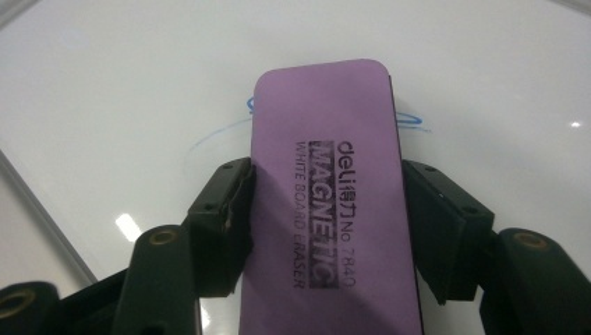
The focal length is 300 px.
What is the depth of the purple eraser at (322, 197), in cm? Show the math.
Actual span ≈ 4.2 cm
Opposite edges: (255, 197), (403, 197)
Span in the image = 403 - 255 = 148 px
Distance from the camera = focal length · actual span / span in the image = 300 · 4.2 / 148 = 8.5 cm
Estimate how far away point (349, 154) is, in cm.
9.0
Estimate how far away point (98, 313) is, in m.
0.06
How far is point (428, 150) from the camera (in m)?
0.13
